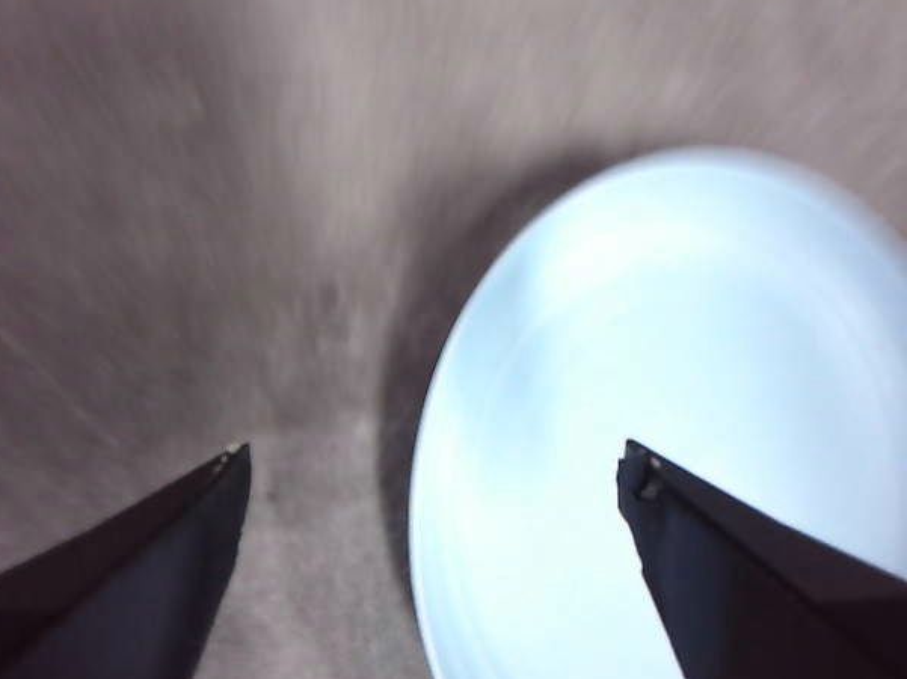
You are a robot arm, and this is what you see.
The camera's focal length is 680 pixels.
[request] How much do the fingers need to go left or right to get in line with the plate seen at (666, 418) (inches)? Just the number. Count right as positive.
[reply] 2.9
[request] Along the direction of approach, how far does the plate seen at (666, 418) lie ahead of the tips (inches)? Just the number.
[reply] 3.0
